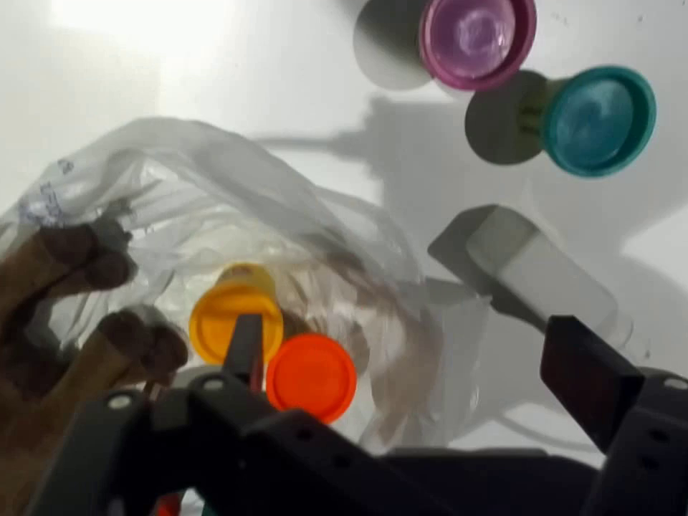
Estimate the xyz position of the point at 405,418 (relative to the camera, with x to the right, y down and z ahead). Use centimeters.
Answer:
(3.3, 8.7, 28.8)

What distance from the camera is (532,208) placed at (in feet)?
1.084

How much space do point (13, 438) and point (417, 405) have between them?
0.225 metres

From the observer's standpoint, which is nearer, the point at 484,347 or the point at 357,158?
the point at 357,158

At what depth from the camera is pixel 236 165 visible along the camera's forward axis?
25.5cm

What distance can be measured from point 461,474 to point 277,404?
0.697 feet

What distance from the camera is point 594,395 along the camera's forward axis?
138mm

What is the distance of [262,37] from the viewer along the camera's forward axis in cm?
28.0

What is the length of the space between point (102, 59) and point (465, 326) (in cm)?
26.7

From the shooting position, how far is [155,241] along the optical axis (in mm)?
306

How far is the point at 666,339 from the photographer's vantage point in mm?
375

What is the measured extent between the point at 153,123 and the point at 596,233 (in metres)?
0.270

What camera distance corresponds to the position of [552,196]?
0.329 meters

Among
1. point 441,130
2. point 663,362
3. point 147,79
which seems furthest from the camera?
point 663,362

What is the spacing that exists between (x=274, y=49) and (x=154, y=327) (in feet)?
0.597

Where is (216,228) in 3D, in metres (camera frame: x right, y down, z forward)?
(-0.075, -0.017, 0.306)

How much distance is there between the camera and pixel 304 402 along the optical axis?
29.6 centimetres

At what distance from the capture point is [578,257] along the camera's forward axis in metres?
0.346

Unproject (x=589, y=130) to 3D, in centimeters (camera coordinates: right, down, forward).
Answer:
(11.8, -6.2, 26.3)

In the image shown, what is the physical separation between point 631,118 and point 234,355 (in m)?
0.232

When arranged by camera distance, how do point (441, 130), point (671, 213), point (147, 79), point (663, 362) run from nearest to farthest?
1. point (147, 79)
2. point (441, 130)
3. point (671, 213)
4. point (663, 362)

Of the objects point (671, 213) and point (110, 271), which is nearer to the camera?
point (110, 271)
